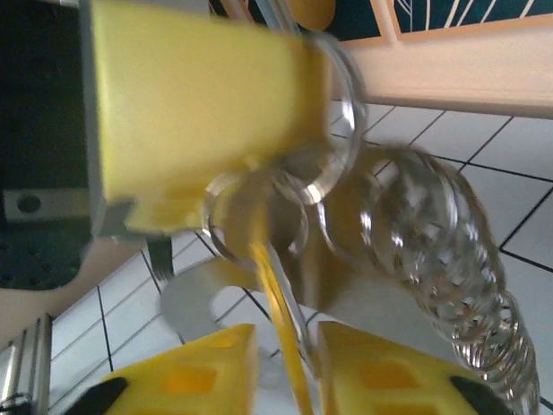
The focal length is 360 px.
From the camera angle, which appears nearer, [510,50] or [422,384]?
[422,384]

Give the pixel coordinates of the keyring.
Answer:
(423, 225)

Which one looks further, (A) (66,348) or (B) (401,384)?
(A) (66,348)

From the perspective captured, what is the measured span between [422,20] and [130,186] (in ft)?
1.83

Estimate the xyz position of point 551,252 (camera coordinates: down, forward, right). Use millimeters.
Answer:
(39, 304, 241)

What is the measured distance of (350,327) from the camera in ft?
0.28

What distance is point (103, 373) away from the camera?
0.47 metres

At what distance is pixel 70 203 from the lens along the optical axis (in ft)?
0.37

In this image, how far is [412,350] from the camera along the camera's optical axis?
0.07 metres

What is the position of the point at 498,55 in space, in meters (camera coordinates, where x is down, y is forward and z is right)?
(-0.194, 0.445, 0.282)

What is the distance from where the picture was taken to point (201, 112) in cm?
5.7

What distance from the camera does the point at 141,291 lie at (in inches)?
22.63

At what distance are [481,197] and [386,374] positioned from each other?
0.38 meters

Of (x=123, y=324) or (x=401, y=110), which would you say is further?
(x=401, y=110)

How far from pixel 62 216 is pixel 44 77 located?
4.2cm

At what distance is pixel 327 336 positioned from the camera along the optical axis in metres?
0.08

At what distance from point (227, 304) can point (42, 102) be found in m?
0.38

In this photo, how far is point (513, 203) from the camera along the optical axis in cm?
35.9
